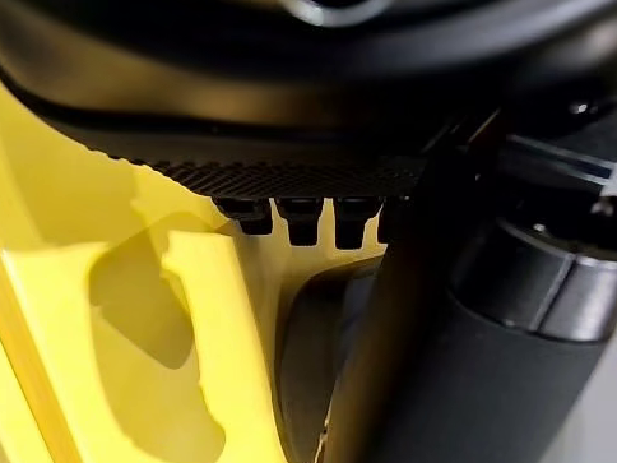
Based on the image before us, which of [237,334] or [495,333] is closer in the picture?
[495,333]

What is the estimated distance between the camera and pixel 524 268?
0.043 m

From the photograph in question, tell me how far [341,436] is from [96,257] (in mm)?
105

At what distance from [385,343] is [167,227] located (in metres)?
0.119

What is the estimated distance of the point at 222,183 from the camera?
0.085 m

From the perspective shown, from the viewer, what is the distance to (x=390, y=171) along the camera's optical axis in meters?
0.070

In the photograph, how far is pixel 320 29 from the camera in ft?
0.151

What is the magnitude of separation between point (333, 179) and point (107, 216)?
92mm

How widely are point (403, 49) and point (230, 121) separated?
26 millimetres

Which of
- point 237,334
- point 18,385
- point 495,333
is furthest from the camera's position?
point 237,334

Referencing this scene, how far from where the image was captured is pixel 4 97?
4.47 inches

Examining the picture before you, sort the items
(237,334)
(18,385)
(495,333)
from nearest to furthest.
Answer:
1. (495,333)
2. (18,385)
3. (237,334)

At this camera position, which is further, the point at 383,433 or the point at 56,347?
the point at 56,347

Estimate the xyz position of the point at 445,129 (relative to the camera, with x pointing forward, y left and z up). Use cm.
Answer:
(5.6, -2.0, 1.5)

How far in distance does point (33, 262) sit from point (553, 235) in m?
0.129

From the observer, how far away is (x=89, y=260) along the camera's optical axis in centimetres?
12.8

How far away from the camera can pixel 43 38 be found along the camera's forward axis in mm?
51

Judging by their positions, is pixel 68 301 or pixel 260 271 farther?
pixel 260 271

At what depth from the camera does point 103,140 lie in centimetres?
6.6

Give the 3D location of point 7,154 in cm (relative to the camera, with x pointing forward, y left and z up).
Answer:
(11.3, 8.2, 2.0)

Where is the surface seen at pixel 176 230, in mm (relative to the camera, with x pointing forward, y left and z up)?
(155, 51, 0)

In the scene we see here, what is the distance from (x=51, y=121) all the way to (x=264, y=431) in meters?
0.168

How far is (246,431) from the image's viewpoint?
17.5cm
